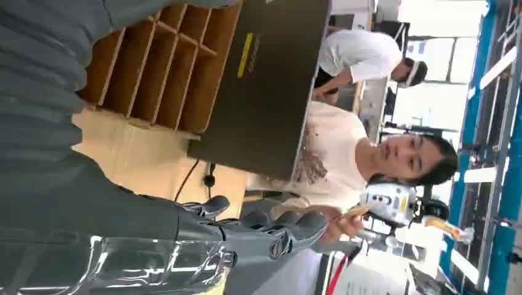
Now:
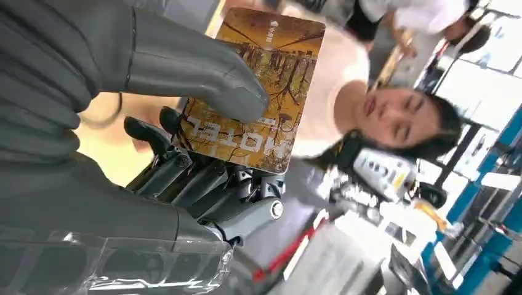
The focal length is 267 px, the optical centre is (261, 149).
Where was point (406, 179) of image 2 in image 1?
[409, 201]
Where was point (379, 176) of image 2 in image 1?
[385, 206]
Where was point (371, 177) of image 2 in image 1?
[379, 209]
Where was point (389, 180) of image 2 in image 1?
[395, 207]
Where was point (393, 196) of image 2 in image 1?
[403, 220]
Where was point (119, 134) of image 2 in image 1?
hidden
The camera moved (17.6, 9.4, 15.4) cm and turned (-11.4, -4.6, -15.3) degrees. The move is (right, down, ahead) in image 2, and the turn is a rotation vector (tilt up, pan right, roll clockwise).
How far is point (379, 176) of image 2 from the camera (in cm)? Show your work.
Same point in image 1: (385, 206)
Lens distortion: small
Without the rotation = (385, 206) rotated by (11.4, 4.6, 15.3) degrees = (394, 187)
Disparity in x = 394 - 379 = 15 px
Pixels from centre = 394 - 261 = 133 px
Depth = (focal length · move right - pixels from centre · move ahead) / disparity = (267 · 17.6 - 133 · 15.4) / 15 = (4699.2 - 2048.2) / 15 = 2651 / 15 = 176.7 cm
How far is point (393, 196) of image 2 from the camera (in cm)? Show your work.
Same point in image 1: (403, 220)
Lens distortion: small
Without the rotation = (403, 220) rotated by (11.4, 4.6, 15.3) degrees = (407, 205)
Disparity in x = 407 - 393 = 14 px
Pixels from centre = 407 - 261 = 146 px
Depth = (focal length · move right - pixels from centre · move ahead) / disparity = (267 · 17.6 - 146 · 15.4) / 14 = (4699.2 - 2248.4) / 14 = 2450.8 / 14 = 175.1 cm
